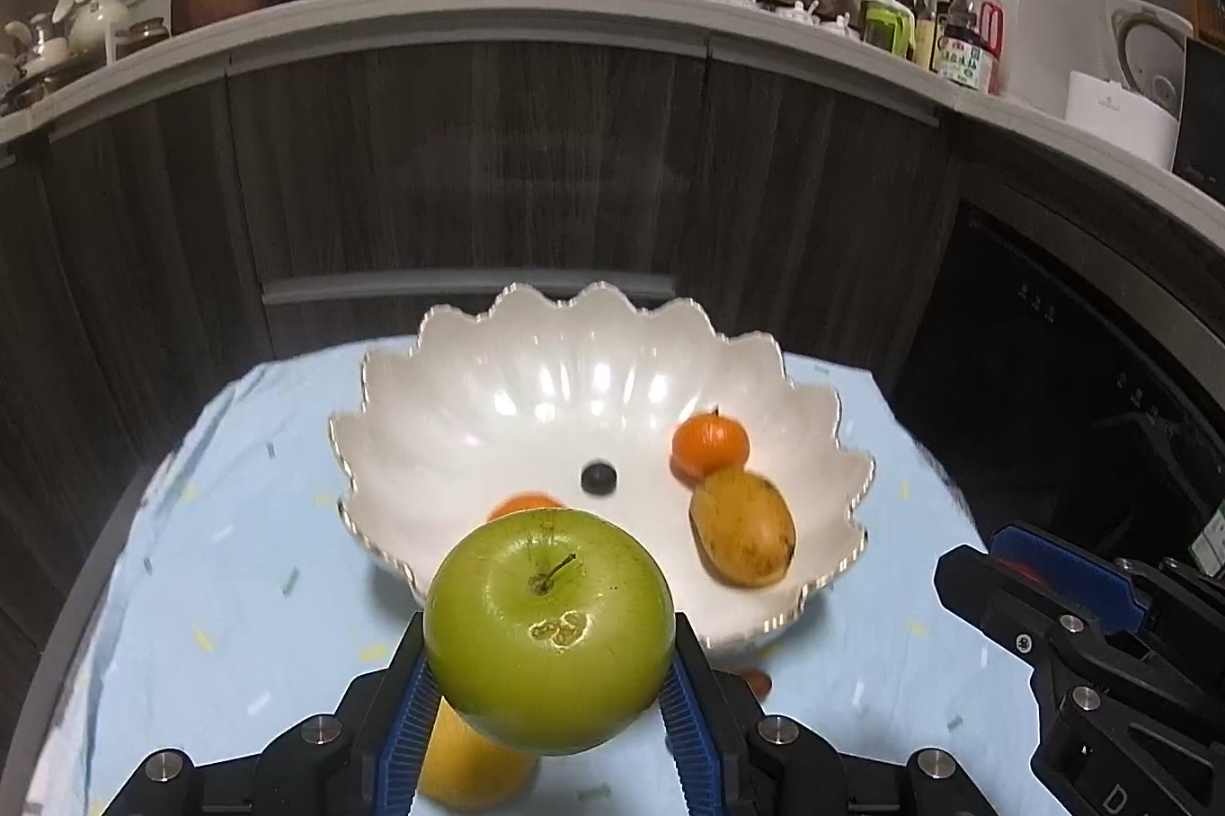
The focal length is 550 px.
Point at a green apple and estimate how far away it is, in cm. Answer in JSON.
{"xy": [546, 610], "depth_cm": 8.8}
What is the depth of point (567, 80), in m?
0.510
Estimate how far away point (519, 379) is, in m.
0.367
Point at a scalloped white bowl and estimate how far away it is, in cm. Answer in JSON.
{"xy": [501, 403], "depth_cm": 36.1}
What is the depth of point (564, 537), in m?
0.096
